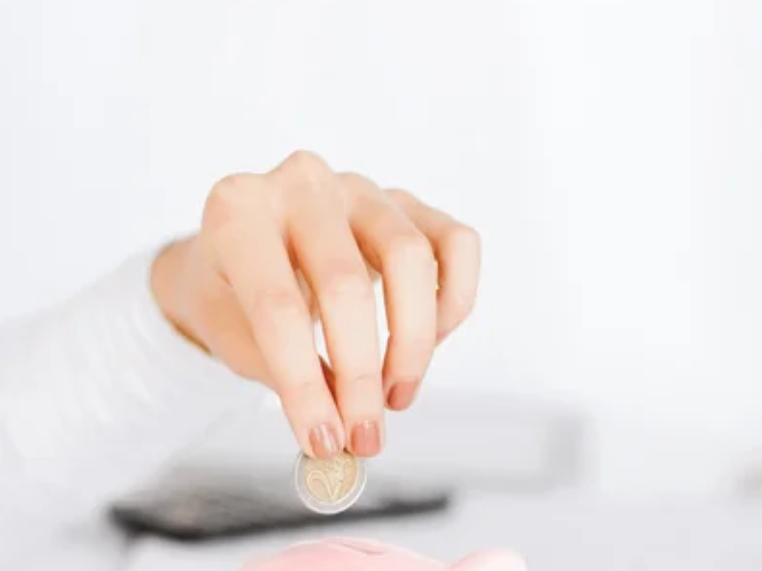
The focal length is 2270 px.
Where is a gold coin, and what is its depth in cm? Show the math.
Pixel: (328, 481)
Edge pixels: (296, 483), (365, 481)
Size in pixels = sqrt((365 - 296)**2 + (483 - 481)**2) = 69 px
Real size ~ 2.6 cm
Distance from the camera = focal length * real size / size in pixels = 2270 * 2.6 / 69 = 85.5 cm
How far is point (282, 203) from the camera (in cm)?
90.9
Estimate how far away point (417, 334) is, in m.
0.873
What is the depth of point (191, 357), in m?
1.140
